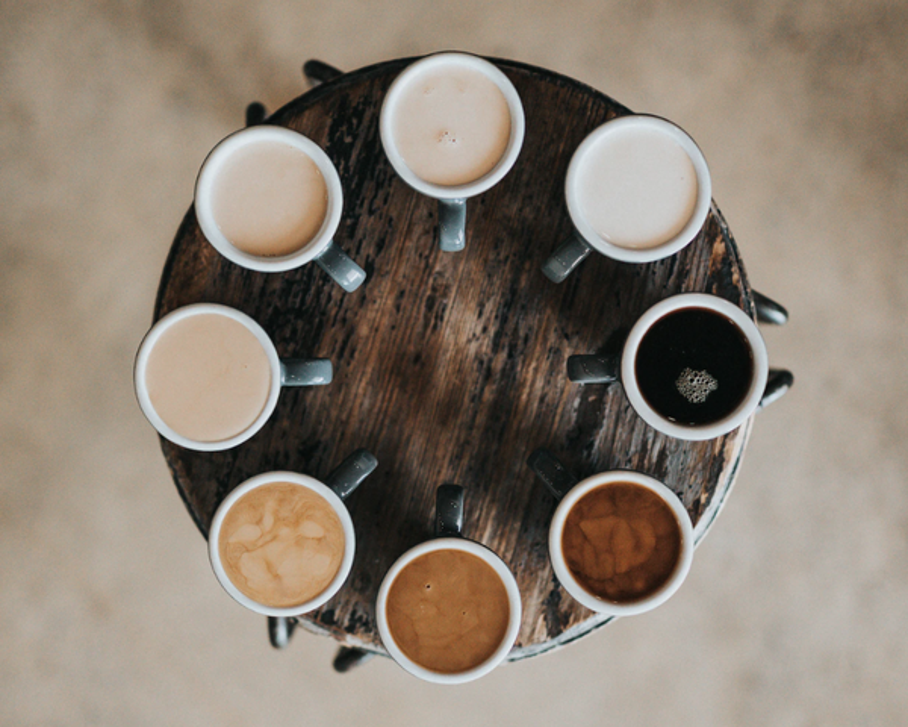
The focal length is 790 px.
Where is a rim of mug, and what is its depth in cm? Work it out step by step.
Location: (699, 194)
Edge pixels: (639, 114), (642, 261)
Span in pixels = sqrt((642 - 639)^2 + (261 - 114)^2) = 147 px
True span: about 8.3 cm
Depth = focal length * true span / span in pixels = 790 * 8.3 / 147 = 44.6 cm
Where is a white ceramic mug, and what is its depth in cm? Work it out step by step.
Location: (460, 190)
Edge pixels: (450, 53), (454, 250)
Span in pixels = sqrt((454 - 450)^2 + (250 - 53)^2) = 197 px
True span: about 11.2 cm
Depth = focal length * true span / span in pixels = 790 * 11.2 / 197 = 44.9 cm
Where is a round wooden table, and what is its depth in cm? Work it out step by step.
Location: (454, 355)
Edge pixels: (318, 87), (595, 627)
Span in pixels = sqrt((595 - 318)^2 + (627 - 87)^2) = 607 px
True span: about 38.1 cm
Depth = focal length * true span / span in pixels = 790 * 38.1 / 607 = 49.6 cm
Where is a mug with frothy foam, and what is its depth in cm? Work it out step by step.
Location: (451, 132)
Edge pixels: (451, 53), (451, 250)
Span in pixels = 250 - 53 = 197 px
True span: about 11.5 cm
Depth = focal length * true span / span in pixels = 790 * 11.5 / 197 = 46.1 cm
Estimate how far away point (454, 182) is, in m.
0.46
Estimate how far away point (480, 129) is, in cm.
46.3
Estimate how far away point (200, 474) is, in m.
0.49
